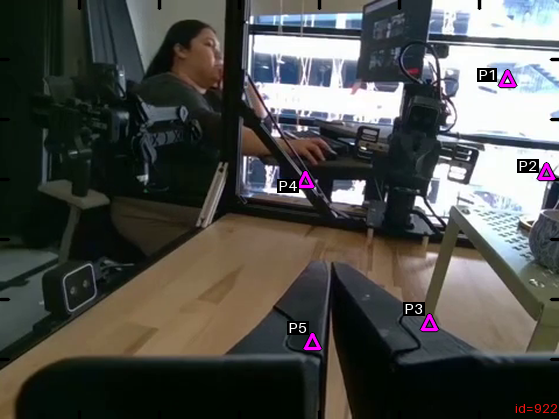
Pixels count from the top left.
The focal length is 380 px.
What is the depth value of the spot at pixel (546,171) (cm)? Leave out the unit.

234

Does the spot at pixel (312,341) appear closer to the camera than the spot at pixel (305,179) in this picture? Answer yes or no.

yes

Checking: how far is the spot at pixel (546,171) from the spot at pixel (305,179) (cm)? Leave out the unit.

230

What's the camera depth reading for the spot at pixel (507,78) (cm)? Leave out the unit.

300

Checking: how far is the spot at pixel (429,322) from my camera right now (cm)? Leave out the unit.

7

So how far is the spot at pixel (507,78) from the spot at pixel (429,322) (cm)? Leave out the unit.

365

